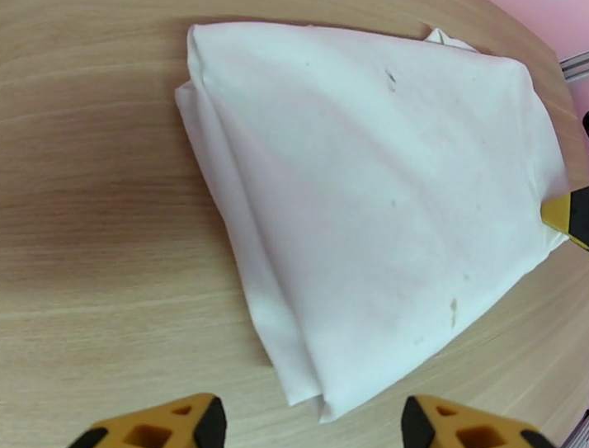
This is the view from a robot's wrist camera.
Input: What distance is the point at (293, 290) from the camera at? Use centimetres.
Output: 15.8 centimetres
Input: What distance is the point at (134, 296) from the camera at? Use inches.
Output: 6.0 inches
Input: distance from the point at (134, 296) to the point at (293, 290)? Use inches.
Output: 3.1 inches
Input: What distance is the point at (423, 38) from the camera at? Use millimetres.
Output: 261 millimetres
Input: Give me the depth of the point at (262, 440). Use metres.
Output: 0.167 metres
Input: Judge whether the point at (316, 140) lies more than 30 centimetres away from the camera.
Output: no
